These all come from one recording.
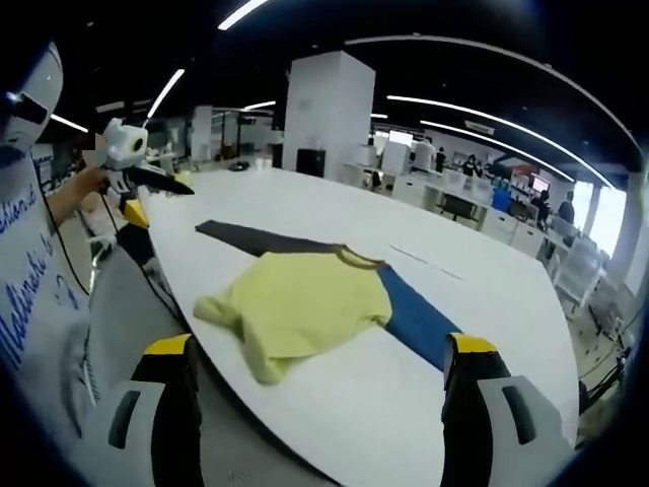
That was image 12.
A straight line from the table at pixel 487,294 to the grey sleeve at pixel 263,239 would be 66cm long.
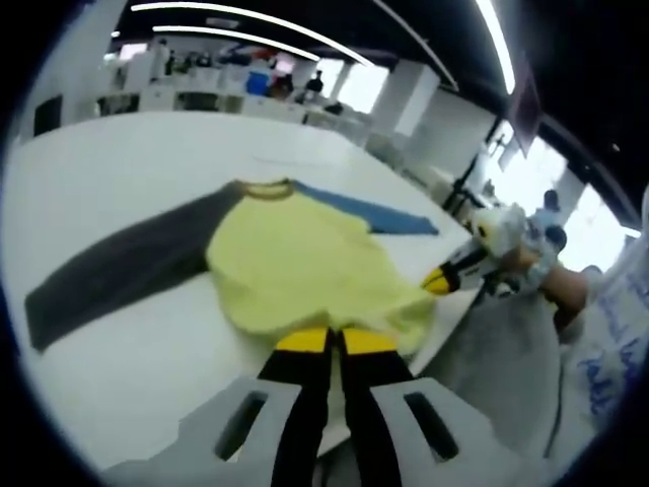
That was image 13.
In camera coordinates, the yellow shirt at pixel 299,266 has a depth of 29cm.
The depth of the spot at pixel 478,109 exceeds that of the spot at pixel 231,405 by 330cm.
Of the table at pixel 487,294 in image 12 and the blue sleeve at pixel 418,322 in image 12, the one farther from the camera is the table.
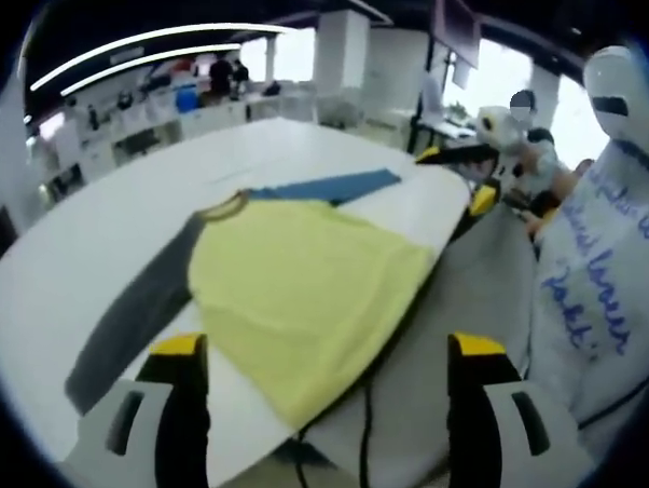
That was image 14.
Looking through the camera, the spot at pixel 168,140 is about 223cm away.
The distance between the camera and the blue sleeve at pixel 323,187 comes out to 57cm.
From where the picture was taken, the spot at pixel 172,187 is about 55cm away.
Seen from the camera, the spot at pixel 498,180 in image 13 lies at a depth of 302cm.
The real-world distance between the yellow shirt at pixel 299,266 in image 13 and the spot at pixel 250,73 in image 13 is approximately 252cm.
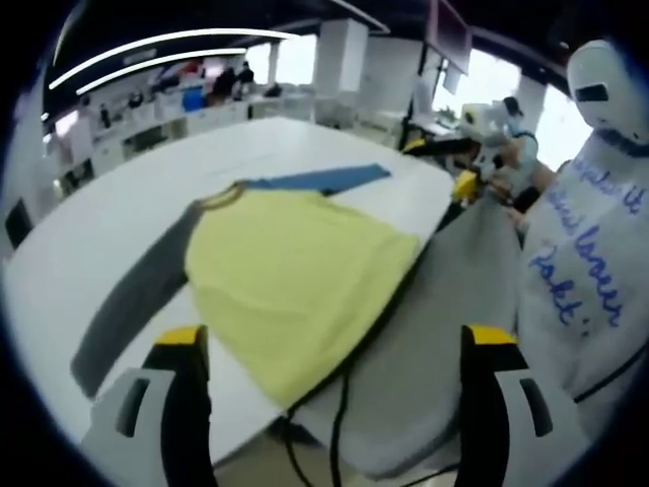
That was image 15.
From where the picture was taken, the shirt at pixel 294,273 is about 32cm away.
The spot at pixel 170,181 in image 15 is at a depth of 50cm.
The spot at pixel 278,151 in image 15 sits 72cm from the camera.
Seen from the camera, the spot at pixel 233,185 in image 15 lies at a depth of 50cm.
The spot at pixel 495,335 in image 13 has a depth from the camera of 25cm.
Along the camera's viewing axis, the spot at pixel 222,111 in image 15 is 192cm out.
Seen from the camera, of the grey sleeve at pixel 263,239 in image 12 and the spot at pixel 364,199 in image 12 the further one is the spot at pixel 364,199 in image 12.
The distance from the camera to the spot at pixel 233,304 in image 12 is 32cm.
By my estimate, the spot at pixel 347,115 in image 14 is 328cm from the camera.
